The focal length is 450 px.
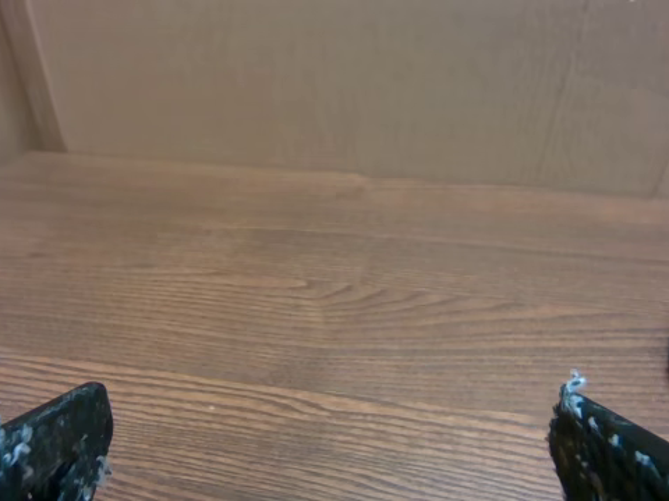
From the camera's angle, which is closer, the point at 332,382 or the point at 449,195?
the point at 332,382

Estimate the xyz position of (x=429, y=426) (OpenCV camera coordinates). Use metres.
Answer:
(0.059, 0.110, 0.280)

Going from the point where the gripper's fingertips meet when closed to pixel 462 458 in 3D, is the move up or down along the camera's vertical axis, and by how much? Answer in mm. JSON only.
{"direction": "down", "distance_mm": 87}

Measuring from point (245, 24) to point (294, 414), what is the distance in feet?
1.531

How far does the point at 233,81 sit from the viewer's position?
58.5cm

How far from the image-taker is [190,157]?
2.137ft

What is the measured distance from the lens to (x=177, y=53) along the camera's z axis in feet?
1.898

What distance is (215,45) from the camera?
0.566m

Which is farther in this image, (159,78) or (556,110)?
(159,78)

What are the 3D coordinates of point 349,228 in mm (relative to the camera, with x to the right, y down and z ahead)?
(16, -23, 489)

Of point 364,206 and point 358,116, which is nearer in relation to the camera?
point 364,206

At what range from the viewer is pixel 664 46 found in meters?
0.492

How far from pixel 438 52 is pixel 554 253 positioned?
0.268 meters

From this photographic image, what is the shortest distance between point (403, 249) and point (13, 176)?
1.743 feet

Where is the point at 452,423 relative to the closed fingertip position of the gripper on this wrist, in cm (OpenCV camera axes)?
(7.4, 7.4, 18.6)

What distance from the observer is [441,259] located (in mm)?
440

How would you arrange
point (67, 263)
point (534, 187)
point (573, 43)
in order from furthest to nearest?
point (534, 187) > point (573, 43) > point (67, 263)

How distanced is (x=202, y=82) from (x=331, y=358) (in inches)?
17.08

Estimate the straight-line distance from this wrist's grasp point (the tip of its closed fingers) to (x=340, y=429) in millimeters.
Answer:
198

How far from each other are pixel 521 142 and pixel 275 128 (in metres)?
0.320

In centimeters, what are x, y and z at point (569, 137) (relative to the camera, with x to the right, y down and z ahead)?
(29.0, -14.0, 55.5)

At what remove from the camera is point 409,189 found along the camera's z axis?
57.6 cm

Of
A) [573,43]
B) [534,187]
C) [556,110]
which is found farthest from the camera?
[534,187]

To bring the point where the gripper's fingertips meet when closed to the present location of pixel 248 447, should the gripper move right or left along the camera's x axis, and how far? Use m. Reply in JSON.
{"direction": "left", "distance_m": 0.050}

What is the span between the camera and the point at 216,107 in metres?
0.606

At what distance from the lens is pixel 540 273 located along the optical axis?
42.3 cm

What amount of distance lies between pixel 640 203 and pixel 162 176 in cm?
61.1
